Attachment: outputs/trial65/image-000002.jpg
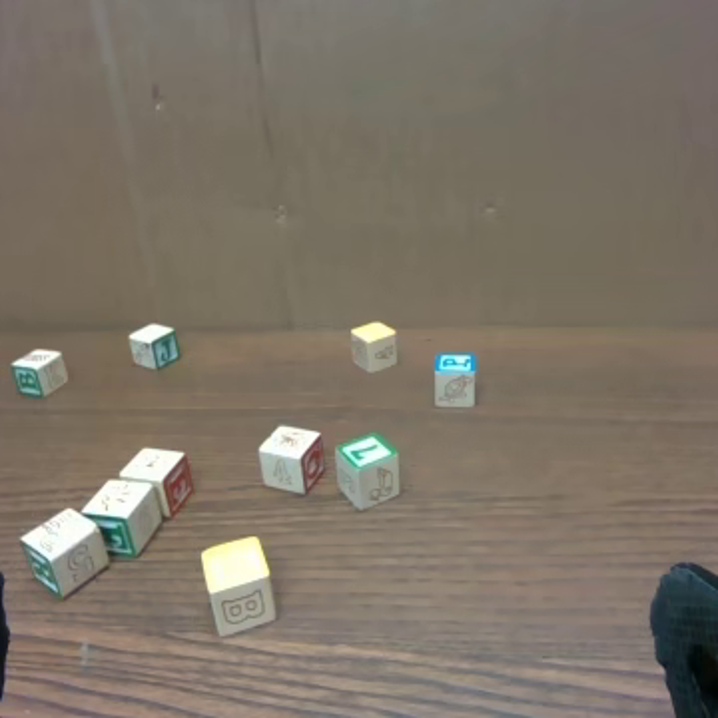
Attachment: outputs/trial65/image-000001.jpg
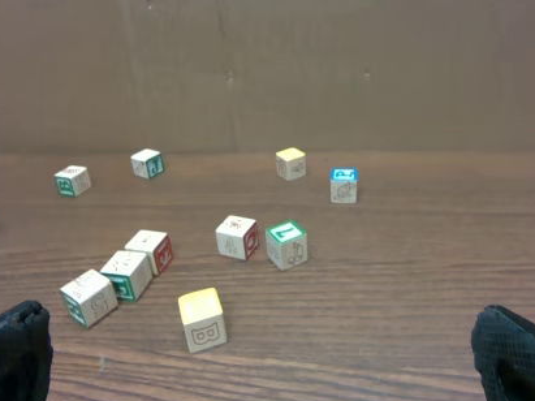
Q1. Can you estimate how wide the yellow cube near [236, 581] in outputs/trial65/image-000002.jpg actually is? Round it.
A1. 3 cm

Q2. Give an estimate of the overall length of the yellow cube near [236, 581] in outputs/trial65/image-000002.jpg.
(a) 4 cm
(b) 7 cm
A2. (a)

